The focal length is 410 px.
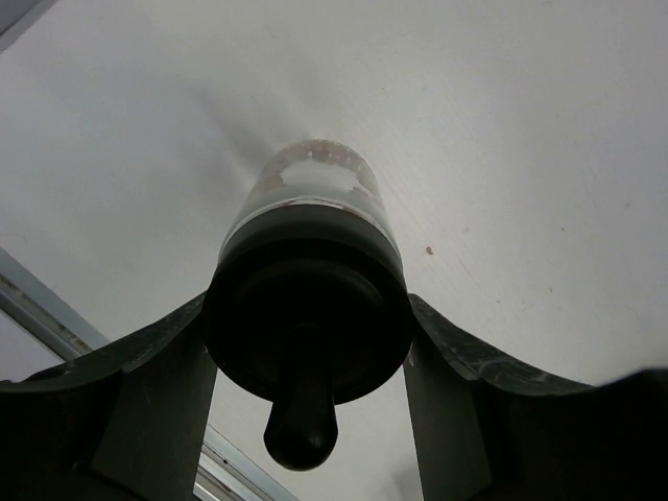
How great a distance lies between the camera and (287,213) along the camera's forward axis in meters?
0.12

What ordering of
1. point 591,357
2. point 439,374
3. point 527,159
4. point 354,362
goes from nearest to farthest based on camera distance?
point 439,374 → point 354,362 → point 527,159 → point 591,357

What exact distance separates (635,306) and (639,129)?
14.0 centimetres

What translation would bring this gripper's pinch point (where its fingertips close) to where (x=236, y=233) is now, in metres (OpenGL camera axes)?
(-0.022, 0.023, 0.022)

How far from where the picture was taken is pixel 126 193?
25.1 centimetres

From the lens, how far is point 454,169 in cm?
27.4

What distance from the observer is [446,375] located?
0.09 metres

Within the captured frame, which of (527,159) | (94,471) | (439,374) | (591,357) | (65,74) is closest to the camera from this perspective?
(94,471)

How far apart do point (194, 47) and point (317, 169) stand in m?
0.14

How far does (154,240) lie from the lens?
26.1 cm

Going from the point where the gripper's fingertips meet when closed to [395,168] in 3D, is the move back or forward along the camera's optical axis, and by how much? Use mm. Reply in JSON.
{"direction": "forward", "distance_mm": 119}

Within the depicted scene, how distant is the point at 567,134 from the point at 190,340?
28.2 centimetres

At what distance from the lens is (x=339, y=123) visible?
25.6 centimetres

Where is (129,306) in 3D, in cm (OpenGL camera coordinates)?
(-13.1, -3.5, -27.1)

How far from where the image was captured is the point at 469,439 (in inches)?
2.92

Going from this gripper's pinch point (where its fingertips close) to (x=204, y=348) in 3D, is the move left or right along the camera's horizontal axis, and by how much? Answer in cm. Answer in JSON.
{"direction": "left", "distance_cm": 3.1}

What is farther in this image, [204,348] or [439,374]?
[204,348]

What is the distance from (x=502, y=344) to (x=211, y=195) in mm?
245

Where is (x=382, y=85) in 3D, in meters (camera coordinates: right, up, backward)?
(0.035, 0.105, -0.252)

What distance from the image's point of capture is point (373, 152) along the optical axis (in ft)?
0.87

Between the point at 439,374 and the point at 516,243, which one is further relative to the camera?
the point at 516,243

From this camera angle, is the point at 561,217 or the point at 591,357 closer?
the point at 561,217

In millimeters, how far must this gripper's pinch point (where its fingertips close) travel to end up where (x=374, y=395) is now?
197

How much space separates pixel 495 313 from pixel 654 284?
13.6cm

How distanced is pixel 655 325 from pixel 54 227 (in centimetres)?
45.6

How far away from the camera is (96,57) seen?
228mm

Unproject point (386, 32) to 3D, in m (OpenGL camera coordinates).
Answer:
(0.036, 0.133, -0.244)
